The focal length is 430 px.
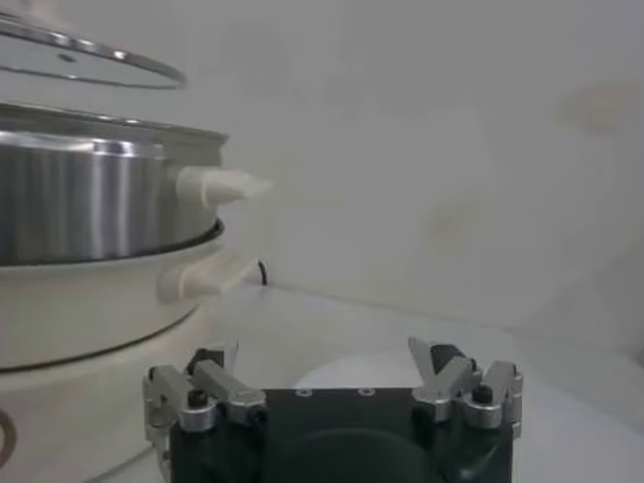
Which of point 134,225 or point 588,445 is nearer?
point 134,225

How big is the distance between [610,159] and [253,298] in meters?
0.518

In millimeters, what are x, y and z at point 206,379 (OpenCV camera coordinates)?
(-45, 54, 166)

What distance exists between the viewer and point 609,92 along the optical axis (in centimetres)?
56.7

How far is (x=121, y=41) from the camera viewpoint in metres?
0.659

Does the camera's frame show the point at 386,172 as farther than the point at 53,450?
Yes

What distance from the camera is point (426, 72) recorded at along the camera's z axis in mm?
598

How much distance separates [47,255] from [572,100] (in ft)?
2.037

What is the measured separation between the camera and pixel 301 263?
67.6cm

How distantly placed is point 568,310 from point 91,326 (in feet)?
2.077

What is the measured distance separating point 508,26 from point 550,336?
0.433 meters

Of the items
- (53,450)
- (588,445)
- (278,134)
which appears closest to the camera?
(53,450)

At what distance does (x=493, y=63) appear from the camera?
581mm

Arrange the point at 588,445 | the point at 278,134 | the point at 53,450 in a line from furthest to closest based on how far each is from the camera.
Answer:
1. the point at 278,134
2. the point at 588,445
3. the point at 53,450

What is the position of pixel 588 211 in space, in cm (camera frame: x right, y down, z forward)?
(36.4, -4.0, 60.3)

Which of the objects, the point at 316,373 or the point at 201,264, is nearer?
the point at 201,264

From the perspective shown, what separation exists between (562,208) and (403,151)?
9.09 inches

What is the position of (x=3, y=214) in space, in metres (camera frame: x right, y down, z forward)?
(-0.149, -0.013, 0.194)

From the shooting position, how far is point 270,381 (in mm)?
412

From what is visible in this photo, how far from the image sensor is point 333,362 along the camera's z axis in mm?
425

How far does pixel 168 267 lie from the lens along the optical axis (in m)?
0.262

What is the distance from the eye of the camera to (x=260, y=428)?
14.2cm

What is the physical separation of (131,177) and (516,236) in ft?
1.791
